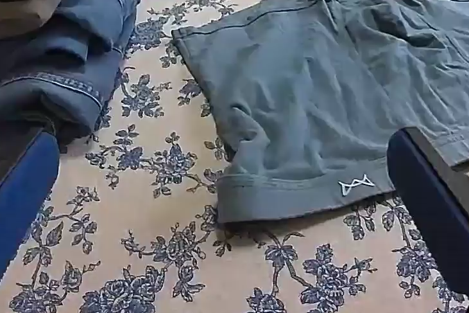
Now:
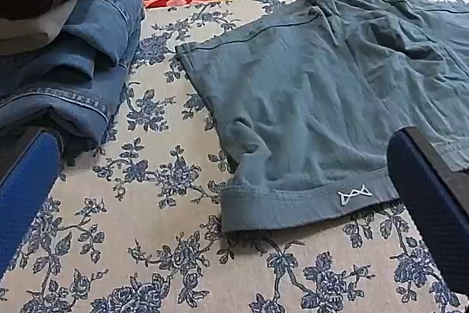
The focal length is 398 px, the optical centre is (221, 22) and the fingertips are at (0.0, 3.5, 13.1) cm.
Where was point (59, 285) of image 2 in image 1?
[50, 277]
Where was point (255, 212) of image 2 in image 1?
[252, 202]
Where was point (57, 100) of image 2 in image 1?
[49, 85]
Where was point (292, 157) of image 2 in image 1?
[291, 145]
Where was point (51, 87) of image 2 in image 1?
[43, 72]
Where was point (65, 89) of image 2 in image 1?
[58, 73]
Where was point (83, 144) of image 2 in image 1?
[76, 130]
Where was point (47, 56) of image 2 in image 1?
[40, 40]
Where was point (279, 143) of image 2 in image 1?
[278, 131]
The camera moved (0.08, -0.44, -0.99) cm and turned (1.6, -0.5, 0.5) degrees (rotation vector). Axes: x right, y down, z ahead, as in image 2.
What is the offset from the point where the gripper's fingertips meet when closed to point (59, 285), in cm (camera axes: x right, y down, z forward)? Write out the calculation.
In image 1: (50, 277)
Lens distortion: too large to triangulate
Depth by eye ≈ 19.3 cm
Right of the camera ≈ -10.1 cm
Down from the camera ≈ 16.4 cm
From the fingertips = (right, down, depth) - fingertips = (-10.1, 16.4, 19.3) - (0.0, 3.5, 13.1) = (-10.1, 12.9, 6.2) cm
Between the fingers? no
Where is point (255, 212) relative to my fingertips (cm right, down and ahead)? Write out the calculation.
In image 1: (252, 202)
Lens distortion: too large to triangulate
Depth by eye ≈ 22.8 cm
Right of the camera ≈ 2.1 cm
Down from the camera ≈ 11.9 cm
From the fingertips = (right, down, depth) - fingertips = (2.1, 11.9, 22.8) - (0.0, 3.5, 13.1) = (2.1, 8.4, 9.7) cm
Between the fingers? no
